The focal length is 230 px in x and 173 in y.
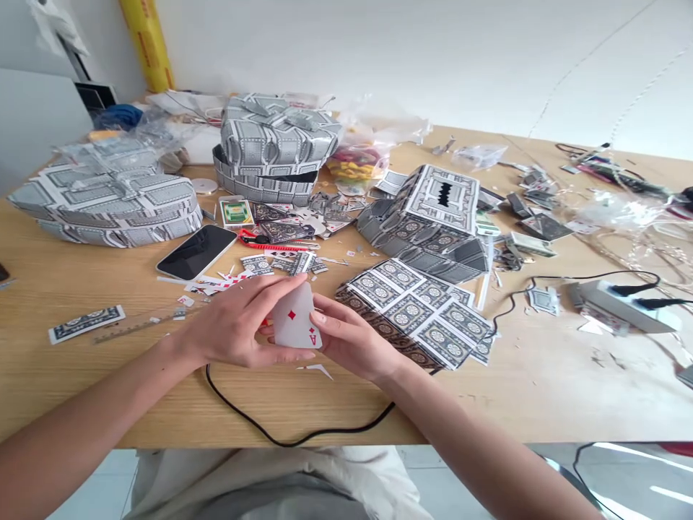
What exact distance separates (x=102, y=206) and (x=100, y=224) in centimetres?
3.7

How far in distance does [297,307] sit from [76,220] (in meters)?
0.34

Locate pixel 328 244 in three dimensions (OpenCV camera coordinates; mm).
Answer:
(-38, -42, 470)

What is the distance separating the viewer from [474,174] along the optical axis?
88.5cm

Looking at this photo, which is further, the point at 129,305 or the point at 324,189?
the point at 324,189

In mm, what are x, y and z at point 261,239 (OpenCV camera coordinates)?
(-150, -48, 385)

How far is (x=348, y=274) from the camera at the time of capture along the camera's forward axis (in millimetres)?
432

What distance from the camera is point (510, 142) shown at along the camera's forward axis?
3.880 feet

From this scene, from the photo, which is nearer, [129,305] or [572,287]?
[129,305]

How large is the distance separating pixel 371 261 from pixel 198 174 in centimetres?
48.6

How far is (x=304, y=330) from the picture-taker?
0.24 metres

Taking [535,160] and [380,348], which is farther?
[535,160]

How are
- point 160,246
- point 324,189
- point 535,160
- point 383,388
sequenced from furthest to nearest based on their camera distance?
point 535,160 > point 324,189 > point 160,246 > point 383,388

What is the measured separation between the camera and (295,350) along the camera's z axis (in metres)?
0.23

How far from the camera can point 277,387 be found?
279 millimetres

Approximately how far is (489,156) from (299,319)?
3.118ft

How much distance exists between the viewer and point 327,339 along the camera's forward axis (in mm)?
280

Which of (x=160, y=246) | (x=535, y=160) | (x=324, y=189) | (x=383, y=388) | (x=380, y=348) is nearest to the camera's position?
(x=380, y=348)

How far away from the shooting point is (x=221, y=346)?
204mm

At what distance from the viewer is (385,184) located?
0.66 m

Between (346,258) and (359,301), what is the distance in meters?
0.14

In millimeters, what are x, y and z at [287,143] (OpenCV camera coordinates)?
(-94, -249, 352)

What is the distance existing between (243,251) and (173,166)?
13.02 inches
